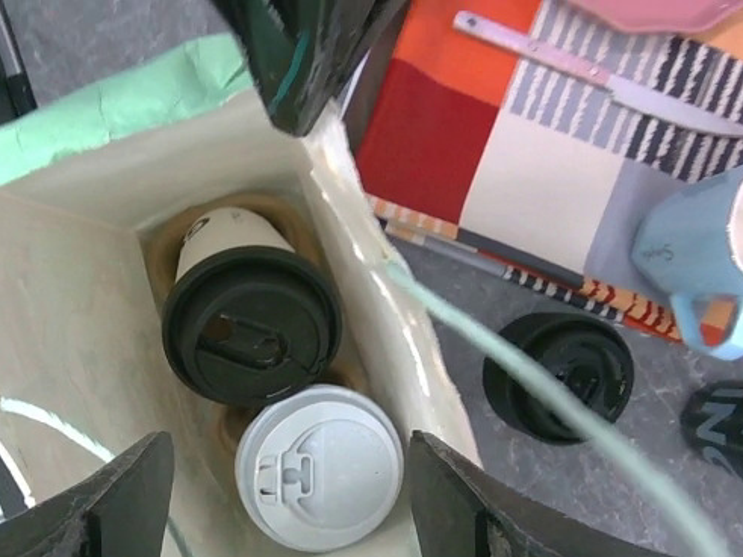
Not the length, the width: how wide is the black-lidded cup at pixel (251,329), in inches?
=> roughly 3.4in
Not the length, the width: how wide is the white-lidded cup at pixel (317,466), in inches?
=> roughly 3.4in
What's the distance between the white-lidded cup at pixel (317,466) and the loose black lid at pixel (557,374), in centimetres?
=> roughly 18.1cm
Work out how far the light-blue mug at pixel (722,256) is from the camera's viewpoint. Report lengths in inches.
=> roughly 12.8in
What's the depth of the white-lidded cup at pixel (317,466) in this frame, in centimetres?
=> roughly 30.8cm
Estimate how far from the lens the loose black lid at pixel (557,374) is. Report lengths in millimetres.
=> roughly 382mm
